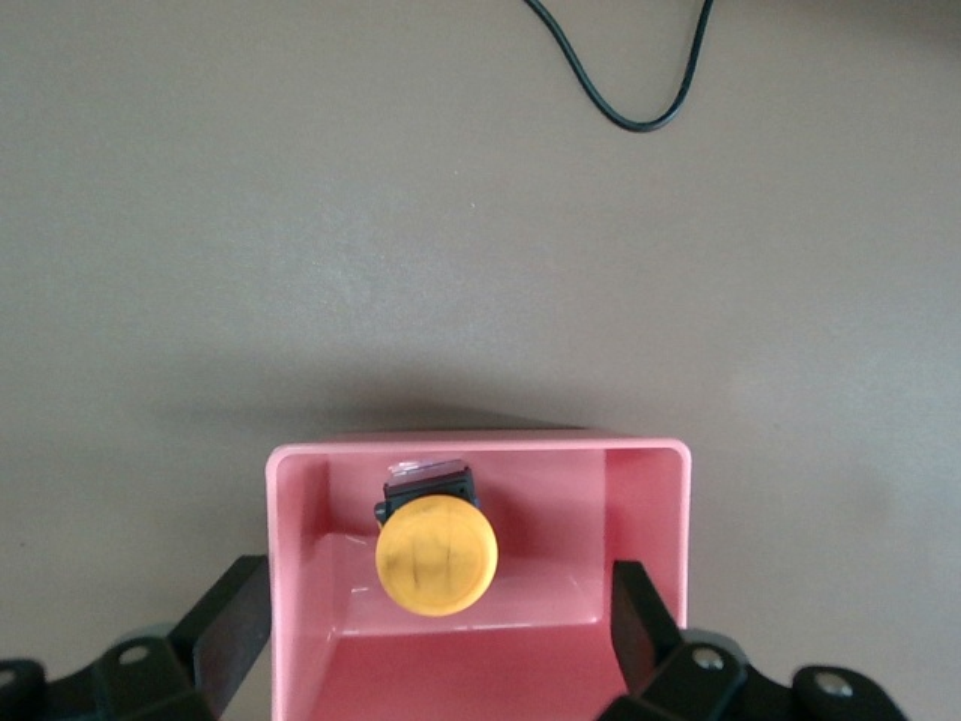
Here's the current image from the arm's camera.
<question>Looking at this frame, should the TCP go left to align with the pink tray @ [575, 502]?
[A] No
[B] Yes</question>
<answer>A</answer>
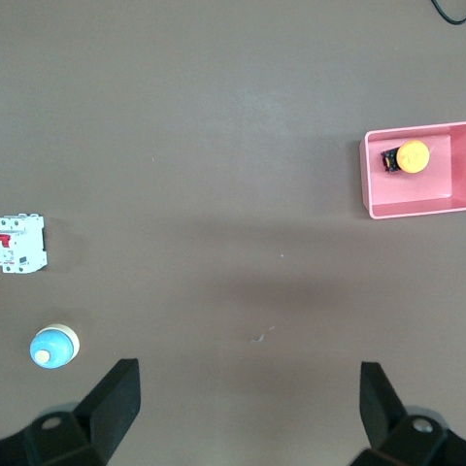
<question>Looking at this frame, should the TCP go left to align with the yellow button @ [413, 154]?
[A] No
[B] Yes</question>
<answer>A</answer>
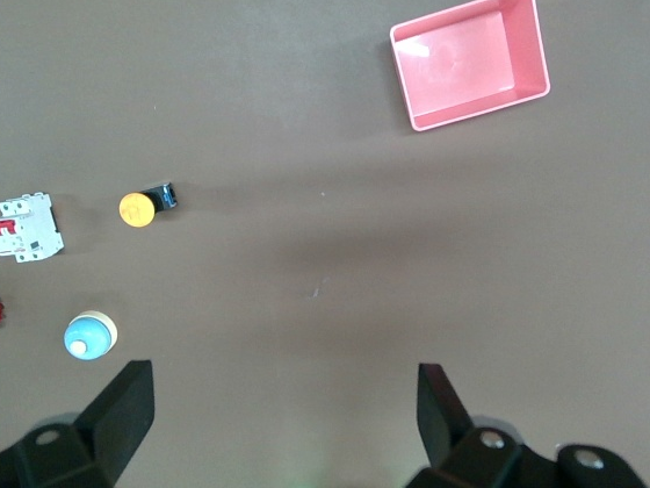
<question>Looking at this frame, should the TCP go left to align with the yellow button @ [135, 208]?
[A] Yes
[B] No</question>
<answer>A</answer>
